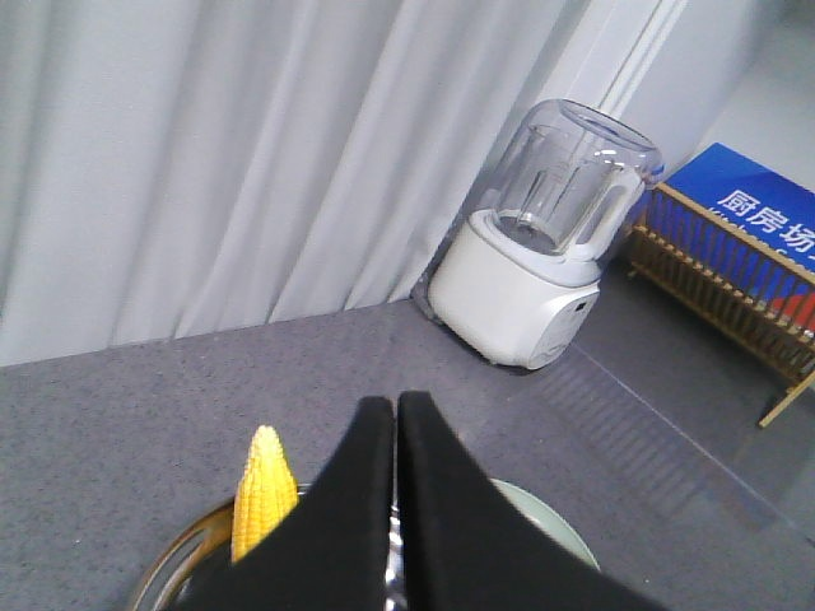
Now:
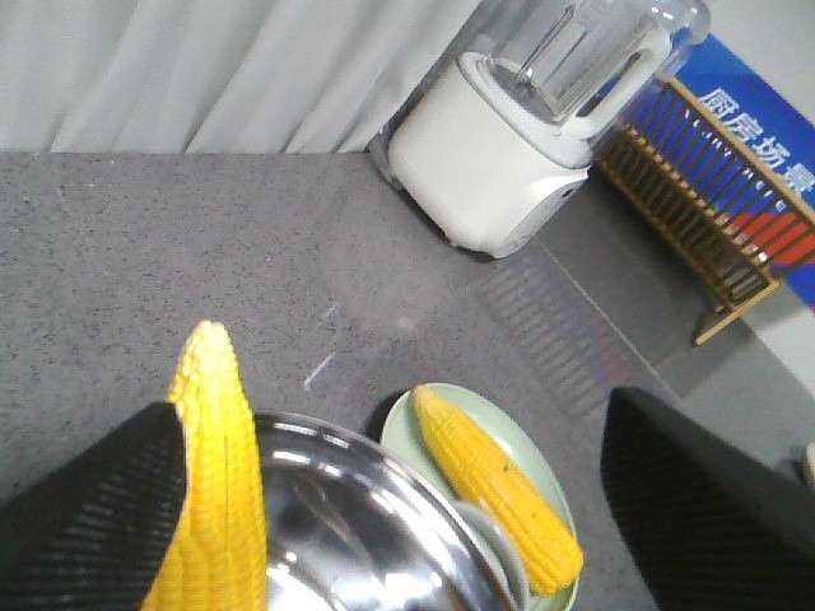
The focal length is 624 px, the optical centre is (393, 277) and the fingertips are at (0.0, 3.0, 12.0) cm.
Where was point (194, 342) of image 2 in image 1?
[256, 438]
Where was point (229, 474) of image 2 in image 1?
[280, 512]
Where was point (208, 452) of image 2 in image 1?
[266, 500]
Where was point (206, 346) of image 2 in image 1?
[263, 439]
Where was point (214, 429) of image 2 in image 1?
[269, 486]
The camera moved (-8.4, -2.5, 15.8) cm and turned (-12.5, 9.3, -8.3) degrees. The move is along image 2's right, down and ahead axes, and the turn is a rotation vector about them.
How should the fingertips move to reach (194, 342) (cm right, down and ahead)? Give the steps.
Match in image 1: (256, 438)
Lens distortion: small
Without the rotation = (256, 438) rotated by (12.5, -9.3, 8.3) degrees = (138, 274)
Parallax in y = 274 − 342 = -68 px
Pixels from centre = 274 − 277 = -3 px
Depth = (focal length × move down − pixels from centre × move ahead) / parallax = (624 × (-2.5) − (-3) × 15.8) / (-68) = (-1560 − (-47.4)) / (-68) = -1512.6 / (-68) = 22.2 cm
Right of the camera = (x − centre x) × depth / focal length = (194 − 393) × 22.2 / 624 = -7.1 cm
Down from the camera = (y − centre y) × depth / focal length = (342 − 277) × 22.2 / 624 = 2.3 cm
From the fingertips = (right, down, depth) − fingertips = (-7.1, 2.3, 22.2) − (0.0, 3.0, 12.0) = (-7.1, -0.7, 10.2) cm
Between the fingers? no
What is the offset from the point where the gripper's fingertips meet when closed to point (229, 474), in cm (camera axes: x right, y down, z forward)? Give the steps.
Match in image 1: (280, 512)
Lens distortion: small
Without the rotation = (280, 512) rotated by (12.5, -9.3, 8.3) degrees = (157, 348)
Parallax in y = 348 − 474 = -126 px
Pixels from centre = 348 − 277 = 71 px
Depth = (focal length × move down − pixels from centre × move ahead) / parallax = (624 × (-2.5) − 71 × 15.8) / (-126) = (-1560 − 1121.8) / (-126) = -2681.8 / (-126) = 21.3 cm
Right of the camera = (x − centre x) × depth / focal length = (229 − 393) × 21.3 / 624 = -5.6 cm
Down from the camera = (y − centre y) × depth / focal length = (474 − 277) × 21.3 / 624 = 6.7 cm
From the fingertips = (right, down, depth) − fingertips = (-5.6, 6.7, 21.3) − (0.0, 3.0, 12.0) = (-5.6, 3.7, 9.3) cm
Between the fingers? no
